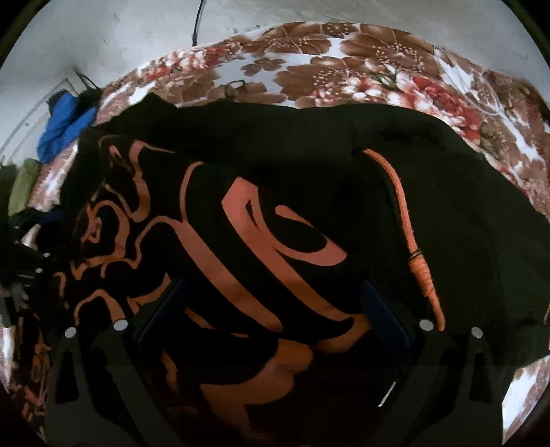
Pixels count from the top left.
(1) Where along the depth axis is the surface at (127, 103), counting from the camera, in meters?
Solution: 0.388m
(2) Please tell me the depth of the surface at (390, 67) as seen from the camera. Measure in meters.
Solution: 0.262m
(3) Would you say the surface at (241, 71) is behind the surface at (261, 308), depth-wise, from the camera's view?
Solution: yes
